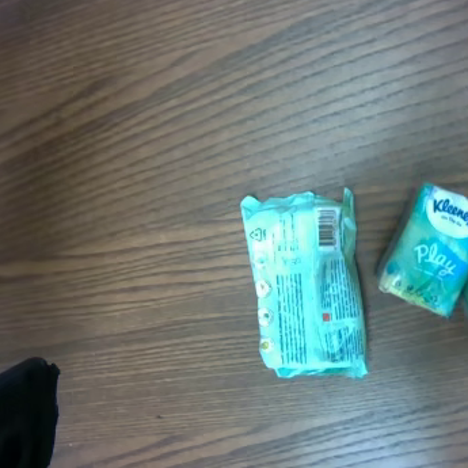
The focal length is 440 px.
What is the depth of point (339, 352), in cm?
29.0
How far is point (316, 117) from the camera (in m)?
0.30
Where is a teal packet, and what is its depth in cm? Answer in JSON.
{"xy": [300, 225], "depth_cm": 29.3}
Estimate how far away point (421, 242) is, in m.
0.27
